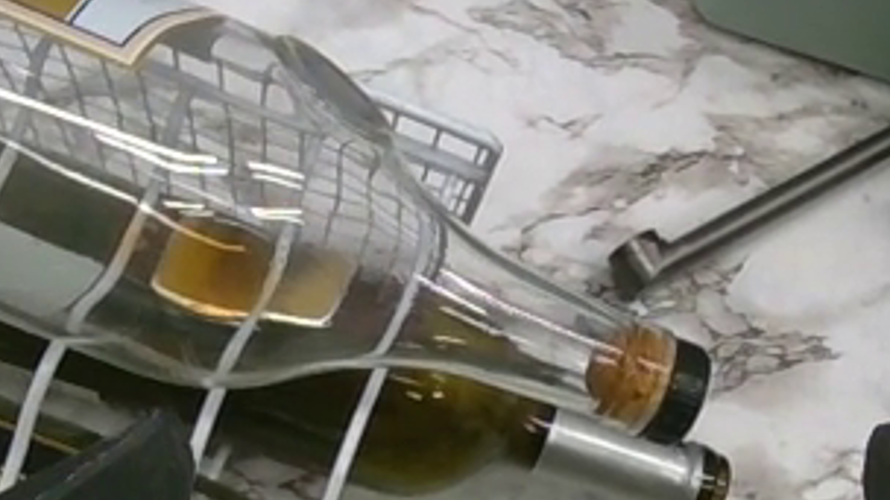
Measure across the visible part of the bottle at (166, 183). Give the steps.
Actual size ~ 8.7 cm
Edge pixels: (100, 356), (230, 21)
Size in pixels = sqrt((230 - 100)**2 + (356 - 21)**2) = 359 px
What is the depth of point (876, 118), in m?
0.550
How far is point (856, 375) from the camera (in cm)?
49.8
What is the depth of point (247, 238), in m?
0.273
